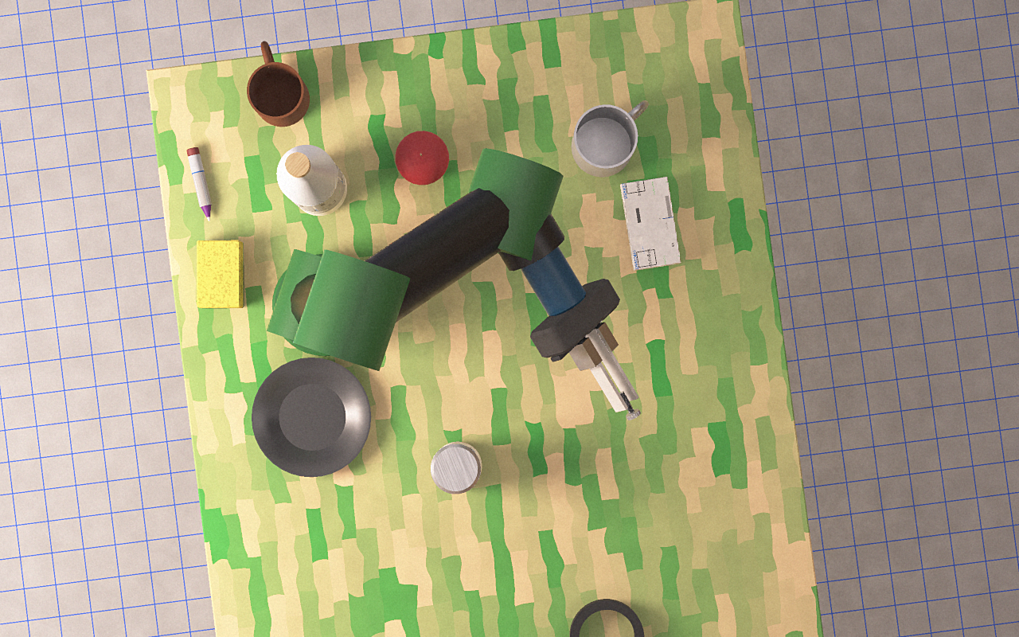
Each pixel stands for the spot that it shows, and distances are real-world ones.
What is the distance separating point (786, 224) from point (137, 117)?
1.117m

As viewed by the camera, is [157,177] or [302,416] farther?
[157,177]

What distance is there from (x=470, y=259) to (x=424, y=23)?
1.133 m

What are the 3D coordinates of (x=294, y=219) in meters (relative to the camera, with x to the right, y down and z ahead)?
(-0.296, -0.136, 2.835)

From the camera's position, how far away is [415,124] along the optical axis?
2840 mm

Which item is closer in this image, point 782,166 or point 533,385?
point 533,385

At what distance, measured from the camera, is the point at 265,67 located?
9.068 feet

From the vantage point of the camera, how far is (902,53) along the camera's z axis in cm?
351.2

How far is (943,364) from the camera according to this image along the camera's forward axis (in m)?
3.494

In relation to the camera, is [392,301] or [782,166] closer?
[392,301]

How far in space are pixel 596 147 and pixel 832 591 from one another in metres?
1.039

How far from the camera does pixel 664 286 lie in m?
2.832

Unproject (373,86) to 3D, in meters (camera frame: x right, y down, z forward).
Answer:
(-0.187, -0.320, 2.841)

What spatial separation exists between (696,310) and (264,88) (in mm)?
666

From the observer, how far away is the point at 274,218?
283.5 centimetres

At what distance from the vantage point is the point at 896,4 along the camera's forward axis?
3.515m

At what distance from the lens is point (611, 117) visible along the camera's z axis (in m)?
2.819
